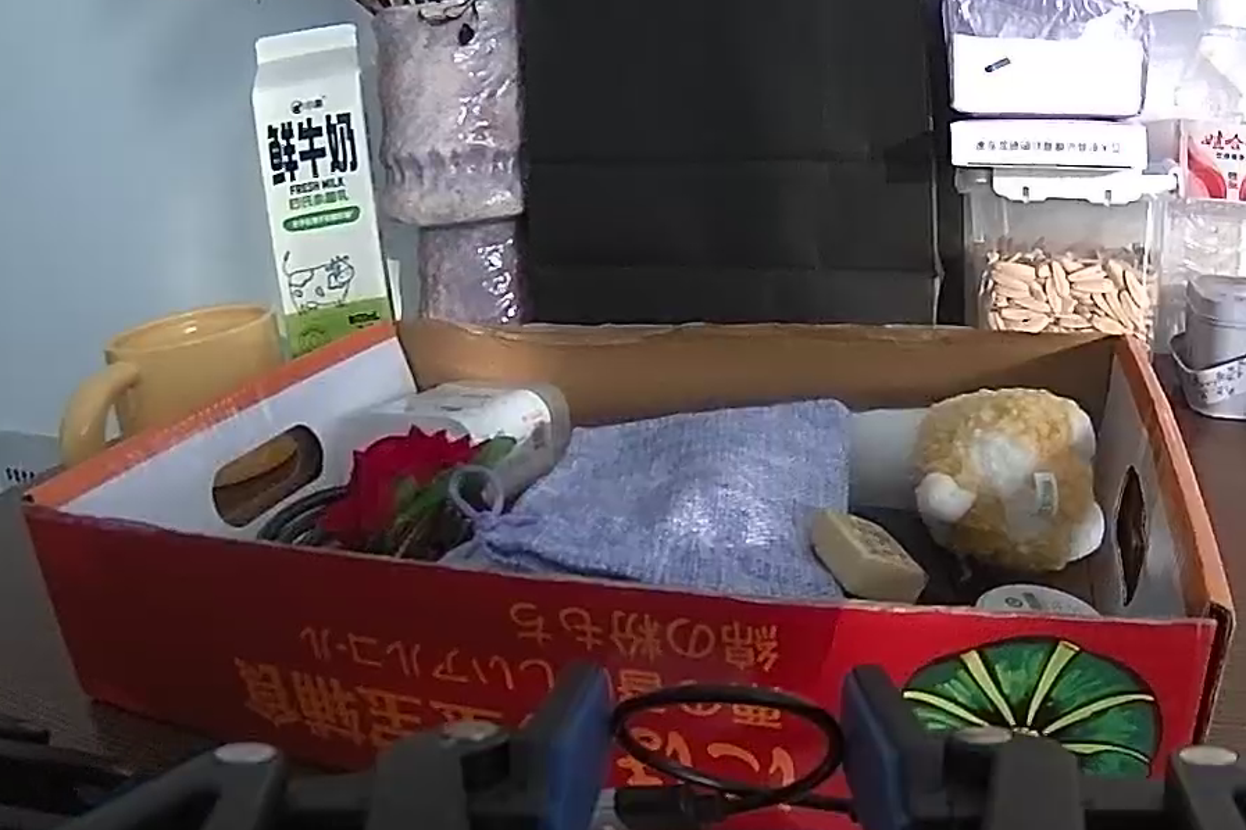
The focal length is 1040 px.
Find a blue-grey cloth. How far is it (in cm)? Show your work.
Position in the image: (711, 498)
Edges: (527, 491), (847, 500)
Apparent size = sqrt((847 - 527)^2 + (500 - 491)^2) = 320 px
Physical size ≈ 9.4 cm
Distance from the camera = focal length * physical size / apparent size = 1040 * 9.4 / 320 = 30.6 cm
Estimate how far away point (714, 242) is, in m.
0.595
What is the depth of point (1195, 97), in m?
0.545
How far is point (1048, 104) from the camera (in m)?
0.480
